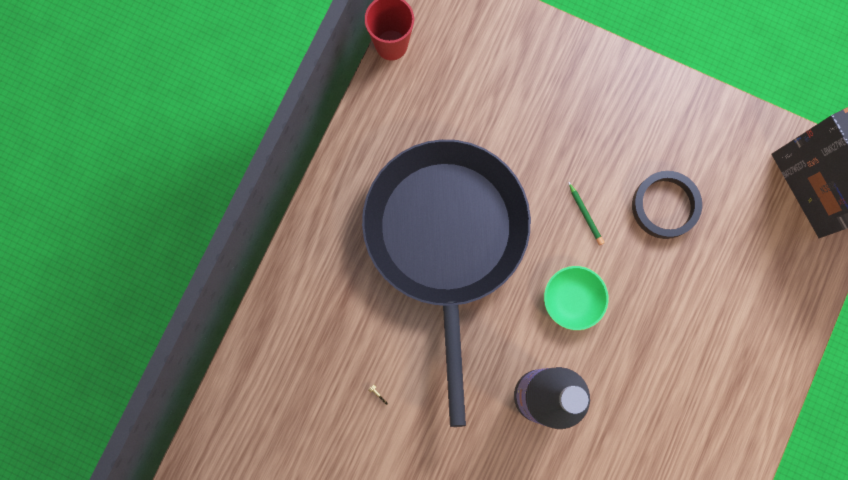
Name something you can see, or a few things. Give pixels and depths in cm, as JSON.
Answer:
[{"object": "bowl", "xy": [576, 297], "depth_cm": 137.4}, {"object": "pan", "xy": [447, 234], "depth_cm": 138.6}]

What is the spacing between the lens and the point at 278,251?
1.39m

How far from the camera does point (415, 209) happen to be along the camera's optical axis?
1.39m

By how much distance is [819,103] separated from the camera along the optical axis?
2233 mm

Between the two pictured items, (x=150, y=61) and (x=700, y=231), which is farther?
(x=150, y=61)

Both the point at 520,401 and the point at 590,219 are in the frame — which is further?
the point at 590,219

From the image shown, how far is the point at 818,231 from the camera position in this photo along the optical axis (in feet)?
4.54

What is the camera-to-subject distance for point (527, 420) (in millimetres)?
1351

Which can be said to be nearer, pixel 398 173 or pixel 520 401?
pixel 520 401

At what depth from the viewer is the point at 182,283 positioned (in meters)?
2.16

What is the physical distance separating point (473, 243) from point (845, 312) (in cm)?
119.0

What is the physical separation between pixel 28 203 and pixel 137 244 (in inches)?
10.71

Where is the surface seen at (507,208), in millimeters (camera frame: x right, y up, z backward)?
(122, 46, -1390)

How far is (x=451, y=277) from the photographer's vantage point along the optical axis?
1.38m

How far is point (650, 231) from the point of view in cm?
137.5

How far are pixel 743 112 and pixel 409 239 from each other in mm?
536

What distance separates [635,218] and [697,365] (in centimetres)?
22.9

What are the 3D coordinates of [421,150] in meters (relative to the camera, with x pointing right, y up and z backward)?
(-0.004, 0.129, -1.372)
